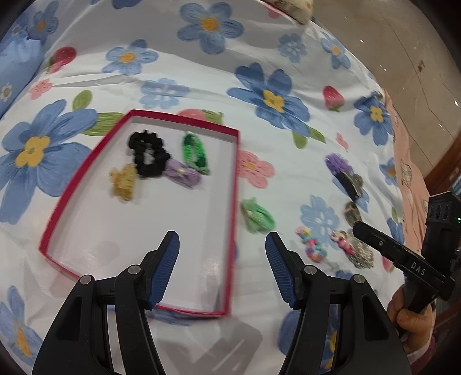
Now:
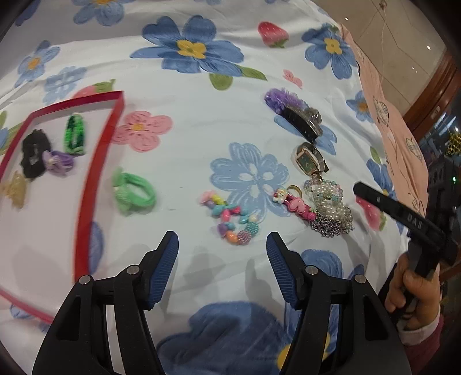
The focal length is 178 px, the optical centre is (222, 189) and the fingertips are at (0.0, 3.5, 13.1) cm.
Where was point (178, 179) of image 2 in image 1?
[283, 214]
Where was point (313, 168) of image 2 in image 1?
[353, 220]
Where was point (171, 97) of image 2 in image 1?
[269, 147]
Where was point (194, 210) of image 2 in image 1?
[293, 237]
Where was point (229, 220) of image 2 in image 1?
[312, 246]
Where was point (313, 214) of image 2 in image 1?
[352, 251]
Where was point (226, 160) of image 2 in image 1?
[308, 207]
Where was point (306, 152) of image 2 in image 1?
[351, 209]
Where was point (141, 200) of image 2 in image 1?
[268, 224]
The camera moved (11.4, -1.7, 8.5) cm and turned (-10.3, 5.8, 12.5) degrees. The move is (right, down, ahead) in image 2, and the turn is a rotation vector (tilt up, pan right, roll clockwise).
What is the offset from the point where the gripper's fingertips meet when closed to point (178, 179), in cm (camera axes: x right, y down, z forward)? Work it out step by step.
Match in image 1: (283, 214)
Lens distortion: small
Corrected for the turn = (283, 214) rotated by (10.3, -5.8, -12.5) degrees = (264, 170)
Shift in x = 264 − 178 = 86 px
Pixels from centre = 264 − 222 = 42 px
Depth = (focal length × move right − pixels from centre × move ahead) ÷ shift = (178 × 11.4 − 42 × 8.5) ÷ 86 = (2029.2 − 357) ÷ 86 = 1672.2 ÷ 86 = 19.4 cm
Right of the camera ≈ -4.9 cm
Down from the camera ≈ -1.2 cm
Offset = (right, down, depth) − fingertips = (-4.9, -1.2, 19.4) − (0.0, 3.5, 13.1) = (-4.9, -4.7, 6.3) cm
Would the fingertips close on that exact spot? no
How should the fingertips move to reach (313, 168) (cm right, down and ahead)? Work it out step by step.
Match in image 1: (353, 220)
Lens distortion: too large to triangulate
Depth ≈ 24.0 cm
Right of the camera ≈ 13.5 cm
Down from the camera ≈ -3.2 cm
Offset = (right, down, depth) − fingertips = (13.5, -3.2, 24.0) − (0.0, 3.5, 13.1) = (13.5, -6.7, 10.9) cm
Would the fingertips close on that exact spot? no
